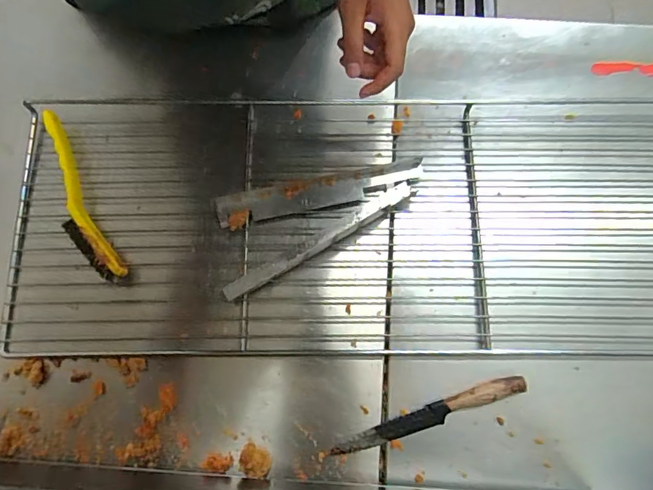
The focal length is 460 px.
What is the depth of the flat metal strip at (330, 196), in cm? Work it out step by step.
Opposite edges: (216, 216), (422, 168)
Actual size across the view ≈ 25.3 cm
Size in the image = √((422 - 216)² + (216 - 168)²) = 212 px
Depth = focal length × actual size / size in the image = 460 × 25.3 / 212 = 54.9 cm
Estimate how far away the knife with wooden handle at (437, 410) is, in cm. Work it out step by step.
Opposite edges: (329, 455), (524, 378)
Actual size across the view ≈ 22.1 cm
Size in the image = √((524 - 329)² + (455 - 378)²) = 210 px
Depth = focal length × actual size / size in the image = 460 × 22.1 / 210 = 48.4 cm
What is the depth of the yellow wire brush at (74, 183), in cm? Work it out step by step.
Opposite edges: (42, 112), (118, 278)
Actual size across the view ≈ 21.5 cm
Size in the image = √((118 - 42)² + (278 - 112)²) = 183 px
Depth = focal length × actual size / size in the image = 460 × 21.5 / 183 = 54.0 cm
